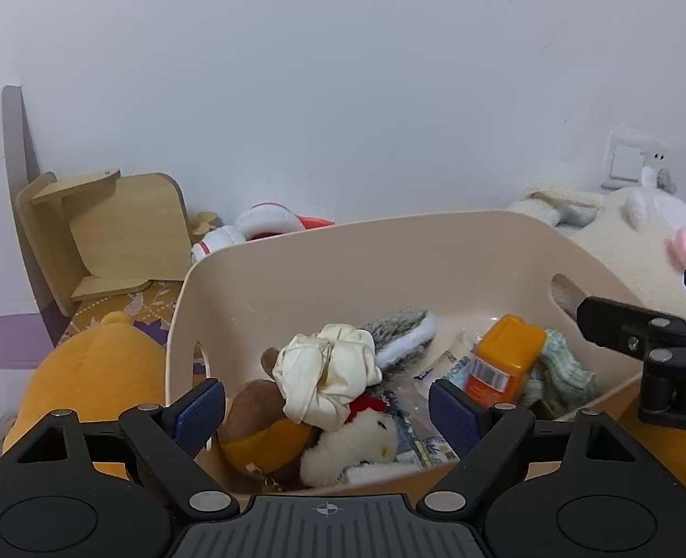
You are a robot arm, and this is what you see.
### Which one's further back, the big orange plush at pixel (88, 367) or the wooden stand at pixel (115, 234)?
wooden stand

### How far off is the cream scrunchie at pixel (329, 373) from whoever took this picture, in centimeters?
22

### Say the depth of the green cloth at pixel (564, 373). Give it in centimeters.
26

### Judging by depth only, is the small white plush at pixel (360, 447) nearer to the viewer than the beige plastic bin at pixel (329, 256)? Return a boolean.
True

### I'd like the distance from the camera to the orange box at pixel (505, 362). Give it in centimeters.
24

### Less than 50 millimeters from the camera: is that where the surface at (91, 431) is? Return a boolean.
False

